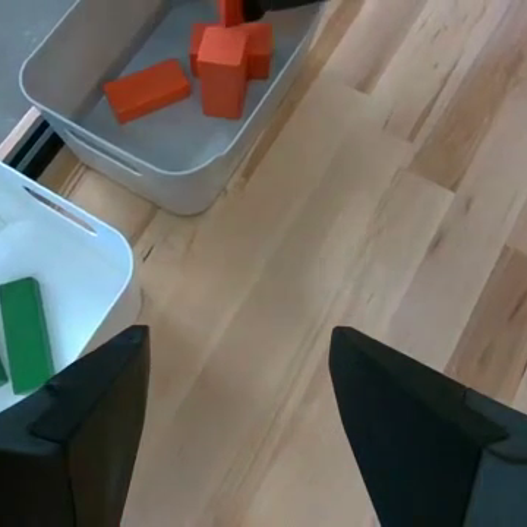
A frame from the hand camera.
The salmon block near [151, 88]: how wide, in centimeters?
3.3 centimeters
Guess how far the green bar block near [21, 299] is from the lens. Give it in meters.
0.317 meters
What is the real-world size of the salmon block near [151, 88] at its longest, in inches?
2.4 inches
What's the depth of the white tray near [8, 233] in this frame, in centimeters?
34.4 centimeters
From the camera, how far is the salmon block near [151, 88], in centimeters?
36.0 centimeters
